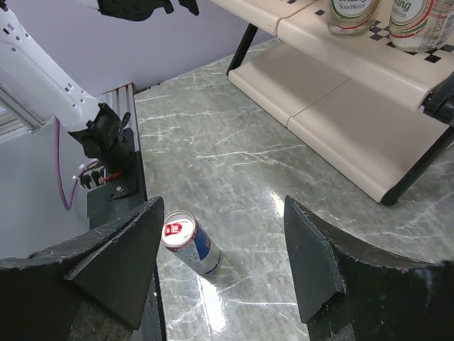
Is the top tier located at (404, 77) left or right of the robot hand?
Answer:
right
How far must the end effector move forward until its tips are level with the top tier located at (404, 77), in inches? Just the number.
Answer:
7.1
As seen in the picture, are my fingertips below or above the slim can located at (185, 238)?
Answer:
above
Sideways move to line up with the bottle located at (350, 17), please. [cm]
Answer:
14.5 to the right
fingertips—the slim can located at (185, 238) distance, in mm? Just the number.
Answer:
219
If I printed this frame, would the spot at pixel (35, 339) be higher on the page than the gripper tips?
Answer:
no
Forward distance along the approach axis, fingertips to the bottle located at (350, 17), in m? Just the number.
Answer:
0.271
